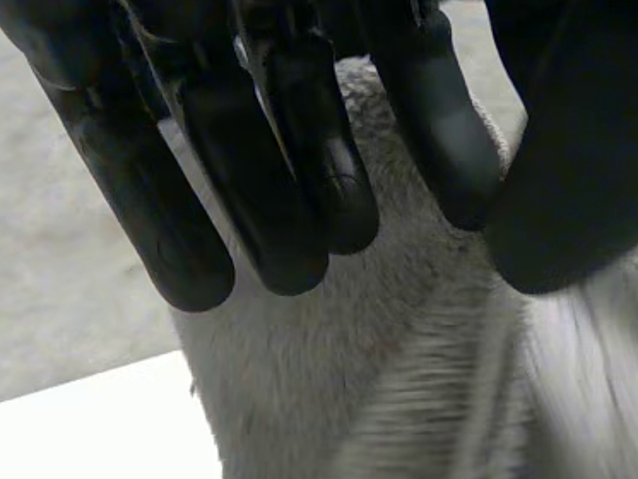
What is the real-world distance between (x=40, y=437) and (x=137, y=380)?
15.5 centimetres

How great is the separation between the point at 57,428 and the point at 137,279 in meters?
0.251

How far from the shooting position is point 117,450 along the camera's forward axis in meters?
0.511

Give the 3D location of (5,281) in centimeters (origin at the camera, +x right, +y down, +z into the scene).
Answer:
(-31.3, 4.4, 70.1)

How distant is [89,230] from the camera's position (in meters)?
0.765

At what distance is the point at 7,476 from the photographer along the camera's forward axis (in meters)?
0.483

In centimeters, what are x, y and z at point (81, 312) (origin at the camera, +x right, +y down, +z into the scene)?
(-26.0, 8.1, 75.6)

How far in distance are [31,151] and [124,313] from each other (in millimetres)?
201

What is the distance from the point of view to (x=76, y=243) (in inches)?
29.66

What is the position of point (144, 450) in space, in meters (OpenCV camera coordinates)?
(-0.131, 0.159, 0.504)

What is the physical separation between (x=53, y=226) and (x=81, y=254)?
0.135ft

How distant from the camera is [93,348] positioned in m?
0.765

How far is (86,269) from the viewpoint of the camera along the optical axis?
76.1 centimetres

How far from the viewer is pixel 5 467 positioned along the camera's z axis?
1.649ft

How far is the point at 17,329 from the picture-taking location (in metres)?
0.707

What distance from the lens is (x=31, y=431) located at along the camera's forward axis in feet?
1.907
